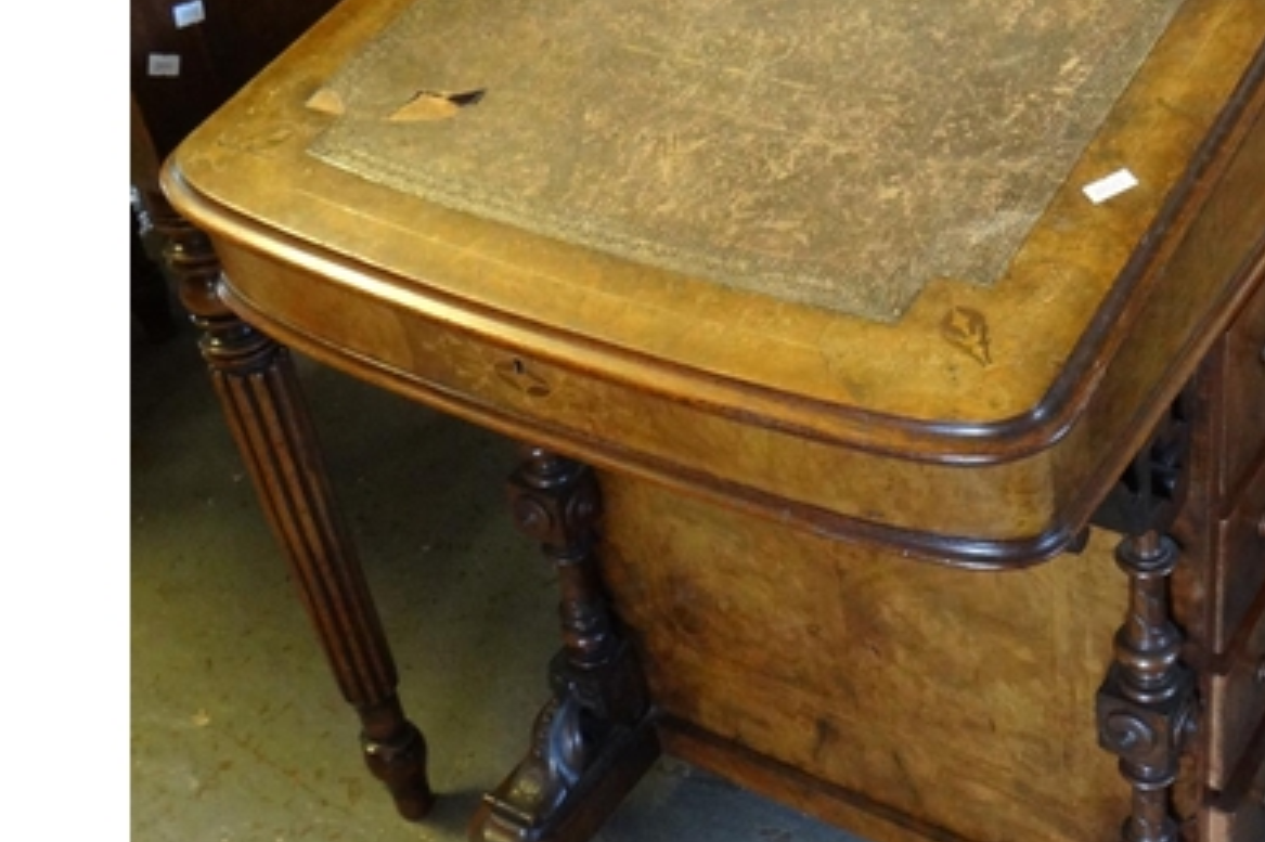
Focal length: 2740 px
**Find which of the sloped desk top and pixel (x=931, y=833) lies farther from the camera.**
pixel (x=931, y=833)

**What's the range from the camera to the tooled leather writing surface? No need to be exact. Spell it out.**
one hundred thirty-nine centimetres

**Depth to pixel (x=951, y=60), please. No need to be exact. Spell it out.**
one hundred thirty-eight centimetres

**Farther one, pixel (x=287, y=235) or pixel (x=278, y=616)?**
pixel (x=278, y=616)

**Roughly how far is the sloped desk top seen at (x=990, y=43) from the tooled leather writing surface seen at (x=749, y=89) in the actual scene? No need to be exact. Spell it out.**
twelve centimetres

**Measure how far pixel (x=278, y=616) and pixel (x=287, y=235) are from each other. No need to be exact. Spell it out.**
eighty-one centimetres

